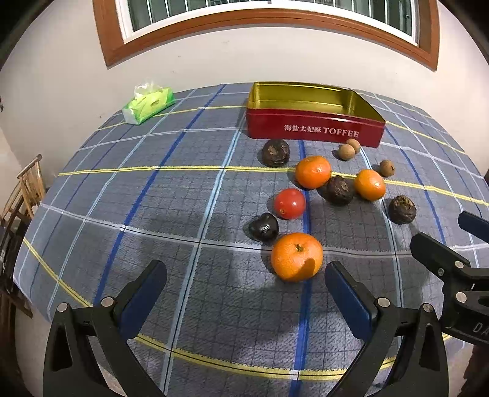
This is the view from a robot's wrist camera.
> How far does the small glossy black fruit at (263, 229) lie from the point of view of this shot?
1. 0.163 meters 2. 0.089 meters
1. 0.163 meters
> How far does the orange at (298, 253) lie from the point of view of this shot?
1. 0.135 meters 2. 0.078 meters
1. 0.135 meters
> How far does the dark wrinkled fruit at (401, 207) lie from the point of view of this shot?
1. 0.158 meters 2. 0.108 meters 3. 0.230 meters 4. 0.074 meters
1. 0.158 meters
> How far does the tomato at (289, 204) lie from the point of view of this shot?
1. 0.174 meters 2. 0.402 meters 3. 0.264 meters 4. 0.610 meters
1. 0.174 meters
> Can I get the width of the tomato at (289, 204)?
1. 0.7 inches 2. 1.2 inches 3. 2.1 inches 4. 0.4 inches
2. 1.2 inches
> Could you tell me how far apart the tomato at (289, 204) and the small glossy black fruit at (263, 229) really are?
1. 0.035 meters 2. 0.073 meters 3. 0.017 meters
1. 0.035 meters
